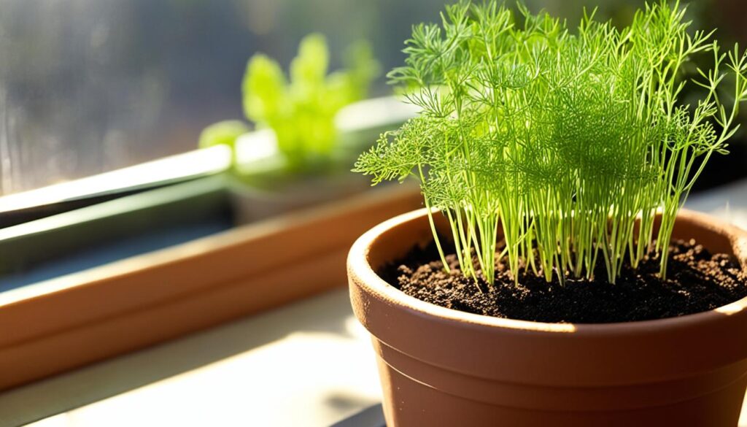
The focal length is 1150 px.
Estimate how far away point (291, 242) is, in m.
0.915
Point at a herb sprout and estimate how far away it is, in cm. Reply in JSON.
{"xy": [300, 101], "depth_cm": 100.6}
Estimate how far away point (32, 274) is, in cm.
85.1
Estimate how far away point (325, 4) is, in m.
1.034
